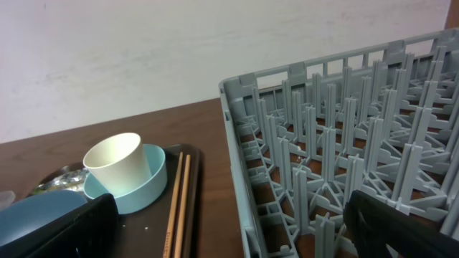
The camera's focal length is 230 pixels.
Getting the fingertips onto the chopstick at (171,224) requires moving 0.072 metres to the left, 0.161 metres down and 0.142 metres forward.
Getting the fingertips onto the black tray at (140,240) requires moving 0.108 metres to the left, 0.174 metres down and 0.130 metres forward.
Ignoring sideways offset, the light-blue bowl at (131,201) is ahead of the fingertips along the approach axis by 0.171 metres.
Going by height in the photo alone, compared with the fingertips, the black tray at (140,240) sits lower.
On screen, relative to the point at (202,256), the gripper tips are higher.
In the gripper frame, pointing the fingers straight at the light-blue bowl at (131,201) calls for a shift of 0.131 metres to the left and 0.150 metres down.
